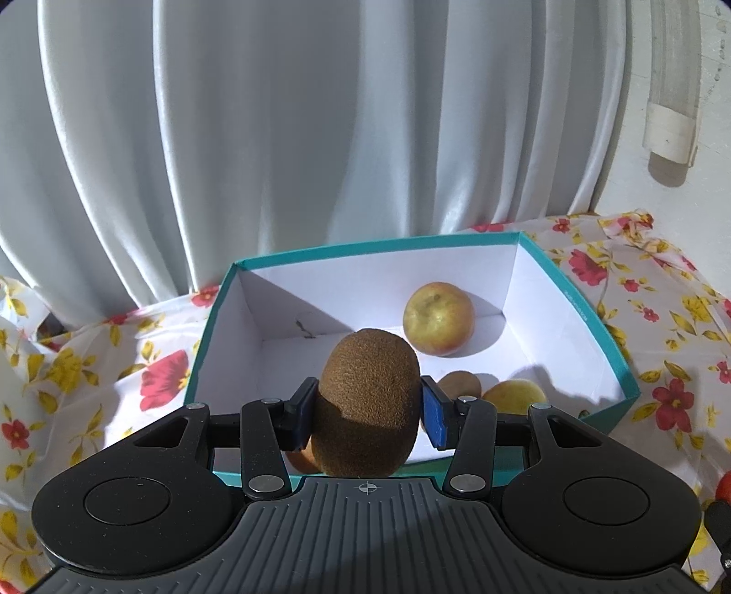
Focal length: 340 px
Query: A laser rangefinder at the camera fires one pulse that strikes both the yellow fruit seen at [440, 312] and the brown kiwi seen at [369, 403]. Does the reflection off the yellow fruit seen at [440, 312] come back later?
Result: Yes
Query: If you scatter-plot the objects' pixel coordinates on matplotlib's default y-up axes without inverting them, which of the yellow fruit seen at [440, 312] or the brown kiwi seen at [369, 403] is plotted higher?
Result: The brown kiwi
Query: Suppose you skip the yellow fruit seen at [440, 312] except when it is nearer the camera than the brown kiwi seen at [369, 403]. Do you skip the yellow fruit seen at [440, 312]?
Result: Yes
